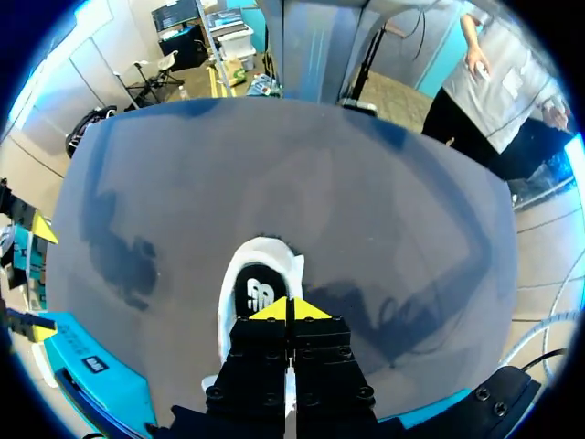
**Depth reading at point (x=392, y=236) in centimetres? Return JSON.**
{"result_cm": 29.1}

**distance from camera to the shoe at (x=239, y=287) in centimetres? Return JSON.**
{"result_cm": 19.7}

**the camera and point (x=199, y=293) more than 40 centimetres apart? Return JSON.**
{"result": false}

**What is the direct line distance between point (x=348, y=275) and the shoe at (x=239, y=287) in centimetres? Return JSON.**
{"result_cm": 16.2}

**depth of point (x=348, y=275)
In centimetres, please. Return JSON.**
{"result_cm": 27.4}

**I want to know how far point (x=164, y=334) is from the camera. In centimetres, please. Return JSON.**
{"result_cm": 23.9}

